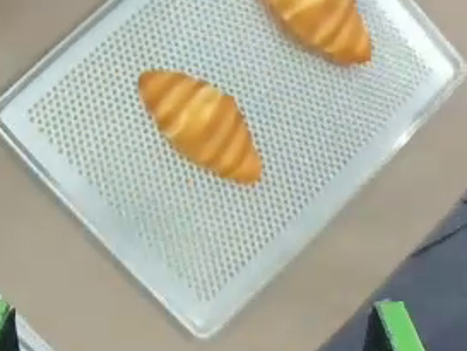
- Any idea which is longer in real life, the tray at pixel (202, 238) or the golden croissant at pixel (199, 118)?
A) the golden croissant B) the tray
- B)
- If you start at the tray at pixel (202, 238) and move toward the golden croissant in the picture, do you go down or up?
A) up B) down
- A)
